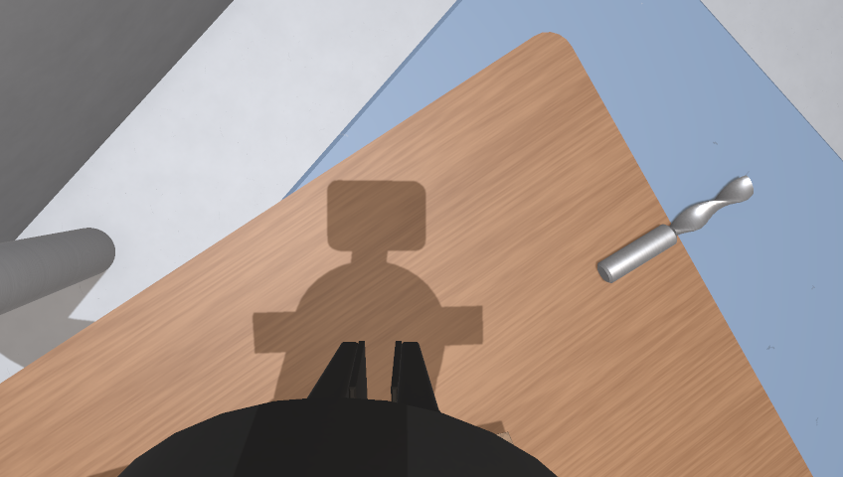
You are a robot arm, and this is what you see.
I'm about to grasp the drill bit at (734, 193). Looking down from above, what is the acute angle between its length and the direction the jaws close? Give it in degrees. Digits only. 28
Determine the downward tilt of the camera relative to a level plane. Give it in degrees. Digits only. 78
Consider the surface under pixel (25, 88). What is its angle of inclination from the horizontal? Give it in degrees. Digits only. 90
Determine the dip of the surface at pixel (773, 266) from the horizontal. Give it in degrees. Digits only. 0
